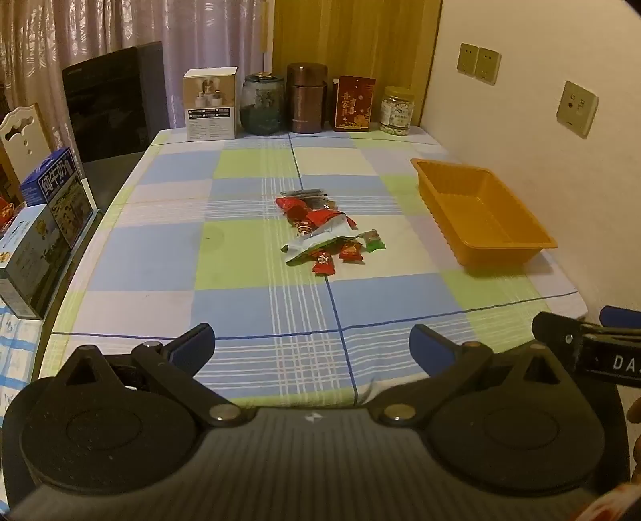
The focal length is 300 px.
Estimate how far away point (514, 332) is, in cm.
33.8
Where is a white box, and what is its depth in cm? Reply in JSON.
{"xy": [208, 89], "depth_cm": 62.9}
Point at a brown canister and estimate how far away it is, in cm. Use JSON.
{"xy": [305, 78], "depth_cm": 69.1}
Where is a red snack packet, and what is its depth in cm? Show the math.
Location: (323, 266)
Opposite edges: (321, 250), (324, 274)
Apparent size = √((324 − 321)² + (274 − 250)²) = 24 px
Physical size ≈ 3.5 cm
Distance from the camera = focal length × physical size / apparent size = 300 × 3.5 / 24 = 43.8 cm
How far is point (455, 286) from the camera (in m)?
0.400
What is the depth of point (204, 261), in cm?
40.8
